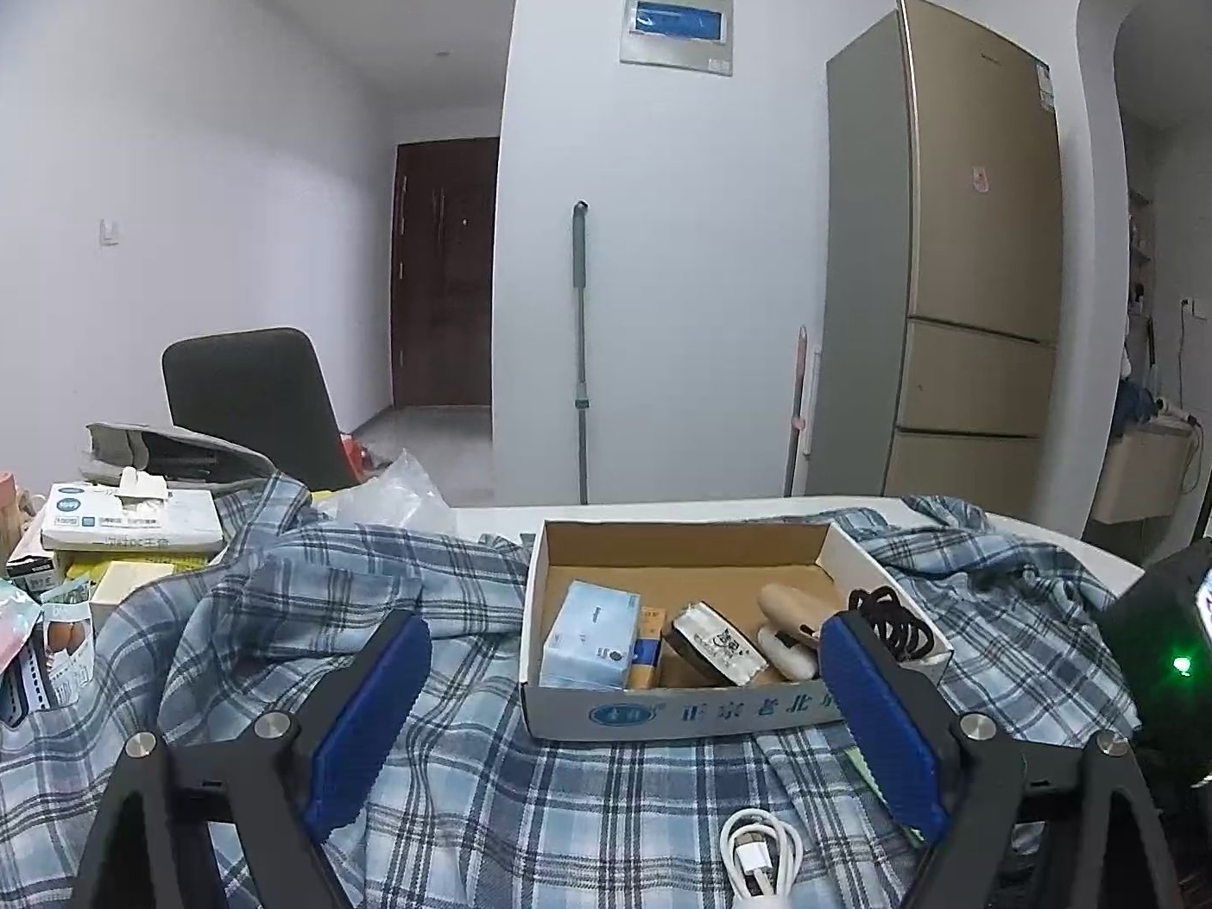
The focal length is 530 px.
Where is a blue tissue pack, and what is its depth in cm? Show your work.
Position in the image: (590, 642)
Edge pixels: (550, 631), (633, 645)
Size in pixels = √((633 − 550)² + (645 − 631)²) = 84 px
True size ≈ 4.2 cm
Depth = focal length × true size ÷ size in pixels = 530 × 4.2 ÷ 84 = 26.5 cm
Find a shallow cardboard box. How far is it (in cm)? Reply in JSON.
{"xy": [671, 564], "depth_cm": 41.7}
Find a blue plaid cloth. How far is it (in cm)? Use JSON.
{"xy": [513, 868], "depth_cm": 16.8}
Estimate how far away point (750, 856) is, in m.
0.169
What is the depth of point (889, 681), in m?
0.083
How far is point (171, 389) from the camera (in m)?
0.712
